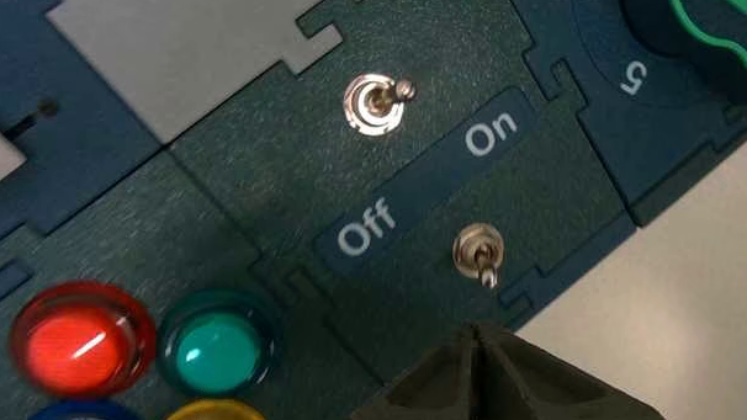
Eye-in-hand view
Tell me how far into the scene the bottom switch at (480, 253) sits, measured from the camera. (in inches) 6 in from the camera.
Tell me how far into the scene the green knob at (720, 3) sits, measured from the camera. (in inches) 6 in from the camera.
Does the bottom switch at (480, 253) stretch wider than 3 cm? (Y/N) N.
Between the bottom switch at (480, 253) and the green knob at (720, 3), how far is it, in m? It's about 0.10 m.
